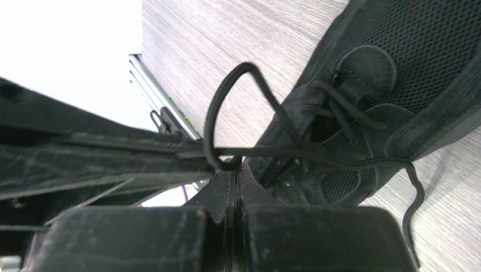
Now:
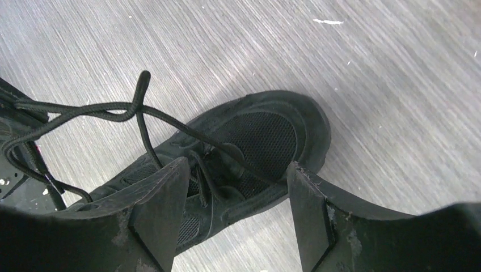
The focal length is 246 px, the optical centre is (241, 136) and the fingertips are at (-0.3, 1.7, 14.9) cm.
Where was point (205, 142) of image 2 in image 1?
[329, 63]
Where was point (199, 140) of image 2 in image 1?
[320, 66]
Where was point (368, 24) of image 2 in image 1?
out of view
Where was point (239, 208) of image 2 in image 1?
[410, 131]
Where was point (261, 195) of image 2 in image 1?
[445, 98]
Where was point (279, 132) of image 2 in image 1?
out of view
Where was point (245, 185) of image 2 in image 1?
[406, 93]
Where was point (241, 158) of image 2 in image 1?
[385, 58]
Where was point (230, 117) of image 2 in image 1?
[349, 18]
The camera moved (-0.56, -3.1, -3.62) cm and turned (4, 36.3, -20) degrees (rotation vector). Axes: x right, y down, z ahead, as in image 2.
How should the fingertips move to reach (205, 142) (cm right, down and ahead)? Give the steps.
Same point in image 1: (329, 63)
Lens distortion: small
Corrected for the turn = (329, 63) rotated by (-4, -36.3, 20) degrees = (187, 90)
Parallax in y = 90 - 142 = -52 px
Pixels from centre = 90 - 136 = -46 px
Depth = (focal length * move down - pixels from centre * move ahead) / parallax = (246 * (-3.1) - (-46) * (-3.62)) / (-52) = (-762.6 - 166.52) / (-52) = -929.12 / (-52) = 17.9 cm
Right of the camera = (x - centre x) * depth / focal length = (205 - 241) * 17.9 / 246 = -2.6 cm
Down from the camera = (y - centre y) * depth / focal length = (142 - 136) * 17.9 / 246 = 0.4 cm
Offset = (right, down, depth) - fingertips = (-2.6, 0.4, 17.9) - (-0.3, 1.7, 14.9) = (-2.3, -1.3, 3.0) cm
Would the fingertips close on that exact spot? no
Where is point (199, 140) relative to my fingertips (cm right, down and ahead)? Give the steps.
Same point in image 1: (320, 66)
Lens distortion: small
Corrected for the turn = (320, 66) rotated by (-4, -36.3, 20) degrees = (178, 89)
Parallax in y = 89 - 140 = -51 px
Pixels from centre = 89 - 136 = -47 px
Depth = (focal length * move down - pixels from centre * move ahead) / parallax = (246 * (-3.1) - (-47) * (-3.62)) / (-51) = (-762.6 - 170.14) / (-51) = -932.74 / (-51) = 18.3 cm
Right of the camera = (x - centre x) * depth / focal length = (199 - 241) * 18.3 / 246 = -3.1 cm
Down from the camera = (y - centre y) * depth / focal length = (140 - 136) * 18.3 / 246 = 0.3 cm
Offset = (right, down, depth) - fingertips = (-3.1, 0.3, 18.3) - (-0.3, 1.7, 14.9) = (-2.8, -1.4, 3.4) cm
Would the fingertips close on that exact spot? no
